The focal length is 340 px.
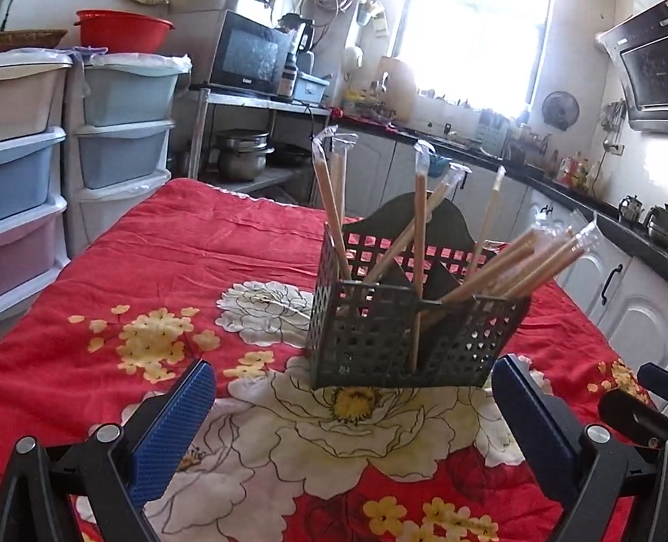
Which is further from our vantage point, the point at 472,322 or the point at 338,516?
the point at 472,322

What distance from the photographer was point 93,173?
2.164 ft

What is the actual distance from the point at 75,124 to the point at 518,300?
2.922 ft

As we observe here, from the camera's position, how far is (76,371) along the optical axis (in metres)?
0.21

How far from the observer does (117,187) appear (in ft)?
2.38

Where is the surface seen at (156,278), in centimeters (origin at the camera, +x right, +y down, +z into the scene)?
(-19.8, 0.8, 34.3)

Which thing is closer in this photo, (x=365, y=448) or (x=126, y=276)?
(x=365, y=448)

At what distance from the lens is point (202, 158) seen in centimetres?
127.6

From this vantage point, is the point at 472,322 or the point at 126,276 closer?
the point at 472,322

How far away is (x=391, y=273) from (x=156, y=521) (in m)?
0.25

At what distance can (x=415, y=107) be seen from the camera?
2236 mm

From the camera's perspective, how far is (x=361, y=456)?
21.3cm

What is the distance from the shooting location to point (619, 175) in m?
1.44

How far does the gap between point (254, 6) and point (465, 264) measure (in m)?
1.12

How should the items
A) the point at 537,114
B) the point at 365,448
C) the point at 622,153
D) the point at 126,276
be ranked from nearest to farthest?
the point at 365,448
the point at 126,276
the point at 622,153
the point at 537,114

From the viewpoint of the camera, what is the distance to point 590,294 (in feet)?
2.69

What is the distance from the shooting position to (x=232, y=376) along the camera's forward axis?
0.25 meters

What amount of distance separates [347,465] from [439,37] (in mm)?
2755

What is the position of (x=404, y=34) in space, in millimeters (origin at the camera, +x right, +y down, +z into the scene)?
(518, -1809, 2104)

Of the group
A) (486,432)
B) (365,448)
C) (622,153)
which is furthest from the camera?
(622,153)

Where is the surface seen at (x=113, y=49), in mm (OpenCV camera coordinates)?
(-546, -539, 565)

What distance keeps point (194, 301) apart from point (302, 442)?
18.3 cm

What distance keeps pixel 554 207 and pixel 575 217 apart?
0.911ft
